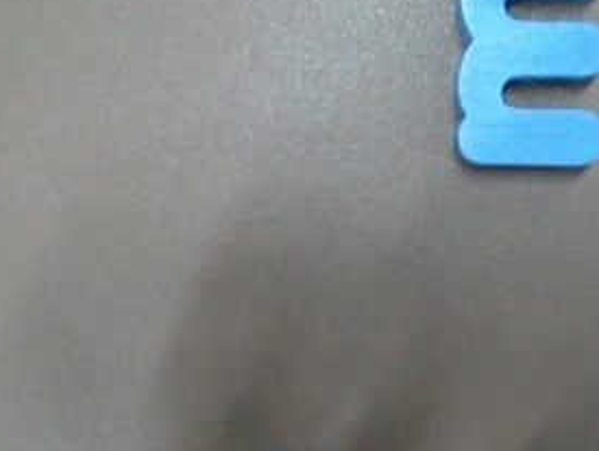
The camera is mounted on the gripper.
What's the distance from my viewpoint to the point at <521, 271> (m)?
Estimated at 0.143 meters.
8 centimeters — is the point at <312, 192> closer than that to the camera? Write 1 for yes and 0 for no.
0
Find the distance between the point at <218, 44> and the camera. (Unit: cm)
That's 14.7 centimeters.
